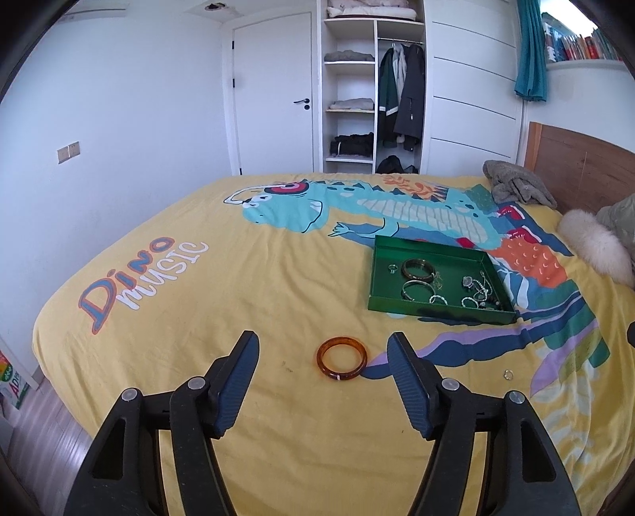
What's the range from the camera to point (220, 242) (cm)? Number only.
62.8
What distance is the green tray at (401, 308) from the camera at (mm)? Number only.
410
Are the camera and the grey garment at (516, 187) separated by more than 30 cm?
Yes
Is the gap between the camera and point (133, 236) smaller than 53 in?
Yes
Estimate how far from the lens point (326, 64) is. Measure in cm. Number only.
127.1
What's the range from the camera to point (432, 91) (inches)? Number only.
45.1
